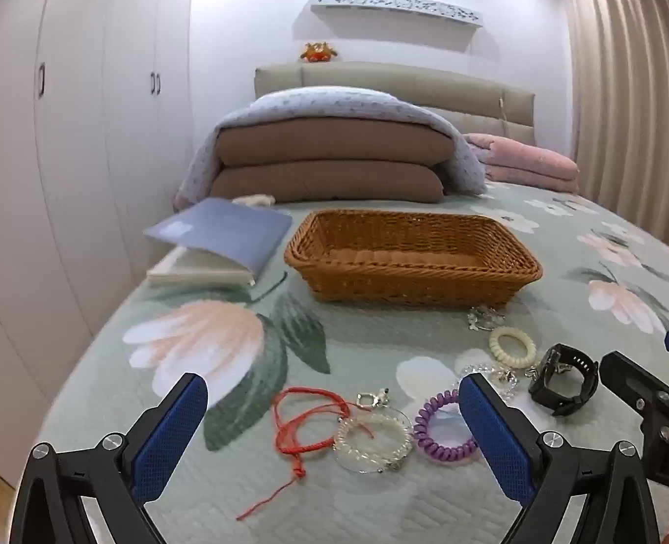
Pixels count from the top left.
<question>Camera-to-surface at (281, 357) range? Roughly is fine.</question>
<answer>The surface at (281, 357) has a depth from the camera of 11 inches.</answer>
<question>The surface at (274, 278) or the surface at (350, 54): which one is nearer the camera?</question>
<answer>Of the surface at (274, 278) and the surface at (350, 54), the shallower in depth is the surface at (274, 278).</answer>
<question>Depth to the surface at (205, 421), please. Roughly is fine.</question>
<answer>Relative to the camera, the surface at (205, 421) sits at a depth of 8 inches.</answer>
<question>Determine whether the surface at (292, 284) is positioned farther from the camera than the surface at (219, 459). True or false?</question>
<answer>True</answer>
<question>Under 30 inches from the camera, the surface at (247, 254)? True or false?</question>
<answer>True</answer>
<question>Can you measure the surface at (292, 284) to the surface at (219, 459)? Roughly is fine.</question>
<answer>The straight-line distance between the surface at (292, 284) and the surface at (219, 459) is 10 inches.</answer>
